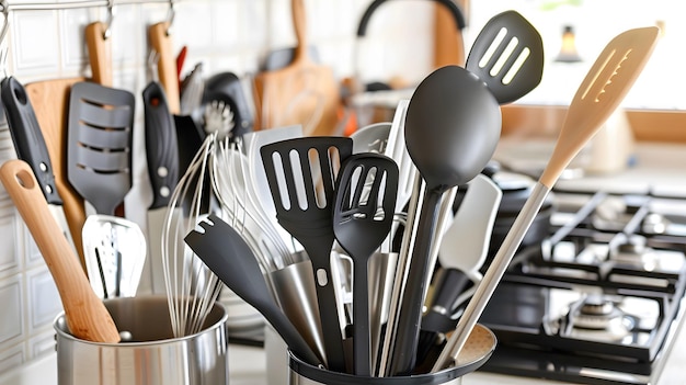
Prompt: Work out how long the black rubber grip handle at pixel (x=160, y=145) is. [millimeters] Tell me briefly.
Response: Approximately 122 mm.

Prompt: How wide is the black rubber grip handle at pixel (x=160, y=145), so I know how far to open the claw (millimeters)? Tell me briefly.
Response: roughly 31 mm

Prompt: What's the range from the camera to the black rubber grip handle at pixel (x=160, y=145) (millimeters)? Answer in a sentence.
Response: Its depth is about 1416 mm.

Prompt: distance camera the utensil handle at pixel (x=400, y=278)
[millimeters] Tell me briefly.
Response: About 1095 mm.

